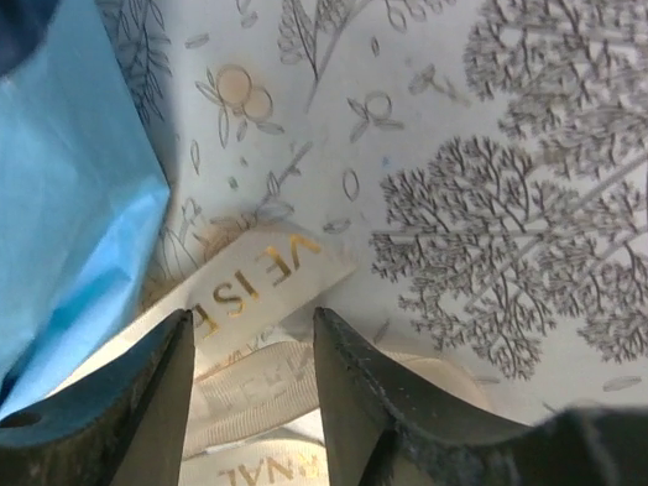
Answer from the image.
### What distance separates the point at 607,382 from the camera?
12.7 centimeters.

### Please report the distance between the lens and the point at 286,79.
12.4 centimeters.

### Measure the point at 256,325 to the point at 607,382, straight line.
8.6 centimeters.

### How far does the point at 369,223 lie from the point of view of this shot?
13.2 centimeters.

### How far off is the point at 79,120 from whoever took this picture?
10.5 centimeters.

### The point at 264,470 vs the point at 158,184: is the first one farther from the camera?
Yes.

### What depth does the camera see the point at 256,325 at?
15.0 centimeters.

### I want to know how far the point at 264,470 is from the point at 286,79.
11.8 centimeters.

